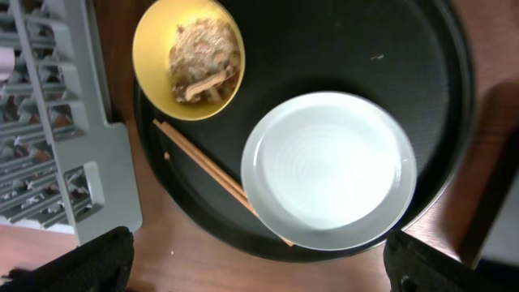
Which side, right or left, should the arm veer to avoid clipping the yellow bowl located at x=170, y=13?
Right
Moving the round black tray located at x=375, y=49 which way, right or left, would make it less off-centre in the picture?
Left
